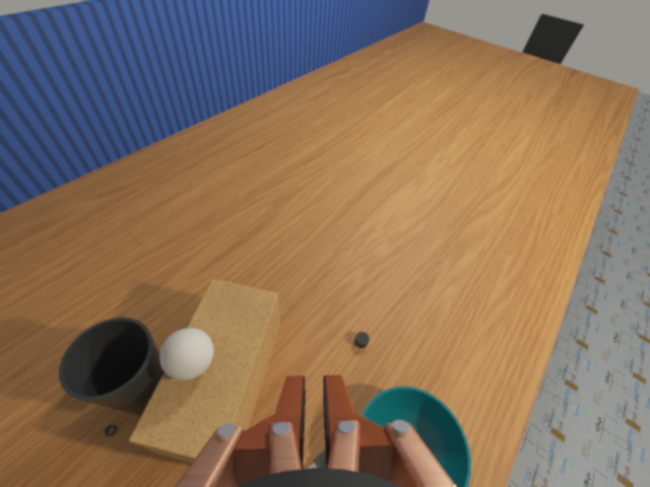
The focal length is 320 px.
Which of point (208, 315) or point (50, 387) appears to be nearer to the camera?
point (208, 315)

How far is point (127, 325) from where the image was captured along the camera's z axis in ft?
0.986

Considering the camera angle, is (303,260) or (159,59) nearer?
(303,260)

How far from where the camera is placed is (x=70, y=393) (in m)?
0.254

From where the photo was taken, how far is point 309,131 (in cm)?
70.7

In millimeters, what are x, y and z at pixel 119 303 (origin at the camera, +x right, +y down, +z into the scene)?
(-266, 78, 419)

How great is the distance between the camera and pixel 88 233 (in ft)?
1.598

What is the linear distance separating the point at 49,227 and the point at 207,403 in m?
0.412

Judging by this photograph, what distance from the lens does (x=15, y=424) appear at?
32.8cm

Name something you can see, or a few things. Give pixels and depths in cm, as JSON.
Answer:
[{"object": "bowl", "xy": [427, 425], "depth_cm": 34.6}, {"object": "cup", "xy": [113, 365], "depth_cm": 32.5}, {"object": "ball", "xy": [186, 354], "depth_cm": 26.2}, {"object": "nut", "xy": [108, 428], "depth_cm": 32.9}, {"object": "cap", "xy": [362, 339], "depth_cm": 40.1}, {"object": "box", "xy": [226, 379], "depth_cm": 29.0}]

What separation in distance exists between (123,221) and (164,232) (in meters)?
0.070

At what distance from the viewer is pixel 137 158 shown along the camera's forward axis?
0.606 meters

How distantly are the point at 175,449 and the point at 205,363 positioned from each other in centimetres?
6.6

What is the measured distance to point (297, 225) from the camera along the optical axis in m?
0.529

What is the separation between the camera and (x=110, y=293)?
16.83 inches

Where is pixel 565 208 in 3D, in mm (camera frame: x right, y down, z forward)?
(448, -65, 606)

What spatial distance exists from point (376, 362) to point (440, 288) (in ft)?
0.499

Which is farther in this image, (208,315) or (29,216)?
(29,216)
